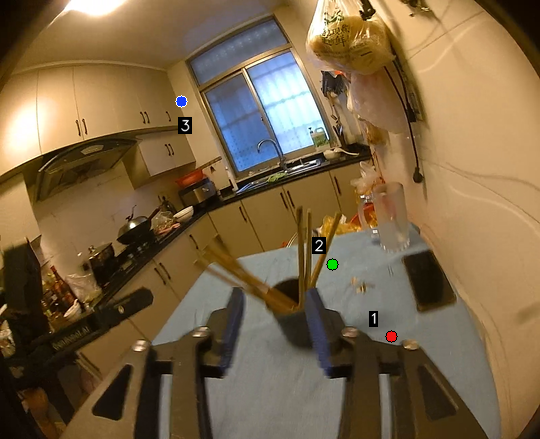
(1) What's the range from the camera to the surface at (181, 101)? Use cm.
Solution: 180.1 centimetres, roughly.
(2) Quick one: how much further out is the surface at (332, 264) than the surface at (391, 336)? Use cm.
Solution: 22.9 centimetres more distance.
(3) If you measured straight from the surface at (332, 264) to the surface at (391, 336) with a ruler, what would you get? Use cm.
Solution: I'd say 24.9 centimetres.
